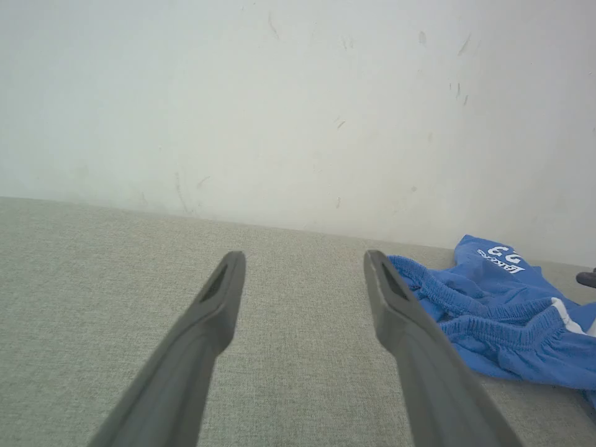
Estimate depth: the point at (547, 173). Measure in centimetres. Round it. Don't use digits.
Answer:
fifty-three centimetres
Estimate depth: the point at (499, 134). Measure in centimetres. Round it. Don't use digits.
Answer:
forty-nine centimetres
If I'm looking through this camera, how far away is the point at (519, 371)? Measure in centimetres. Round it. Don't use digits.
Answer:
twenty-one centimetres
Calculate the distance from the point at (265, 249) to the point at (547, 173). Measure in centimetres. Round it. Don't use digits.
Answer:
fifty-four centimetres
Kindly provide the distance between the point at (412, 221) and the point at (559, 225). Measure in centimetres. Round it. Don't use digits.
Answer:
thirty-two centimetres
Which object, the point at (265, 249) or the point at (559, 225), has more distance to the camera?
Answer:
the point at (559, 225)
